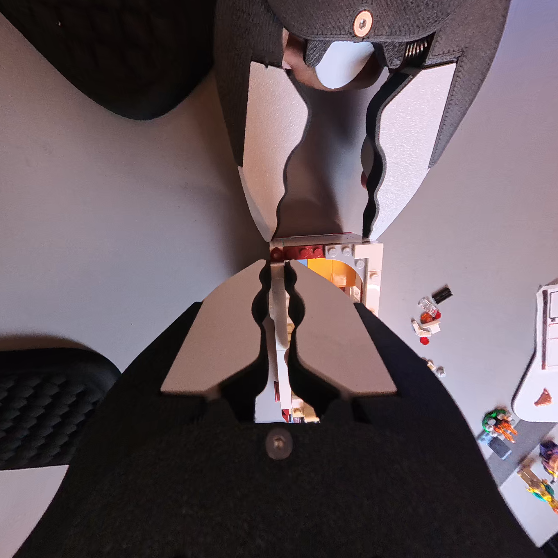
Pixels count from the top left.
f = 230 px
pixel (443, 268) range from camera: 210 mm
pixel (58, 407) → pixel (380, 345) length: 288 mm
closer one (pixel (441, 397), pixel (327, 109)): pixel (441, 397)
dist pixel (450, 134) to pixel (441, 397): 111 mm
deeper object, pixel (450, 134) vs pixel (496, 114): pixel (496, 114)
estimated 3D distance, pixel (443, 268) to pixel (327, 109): 165 mm
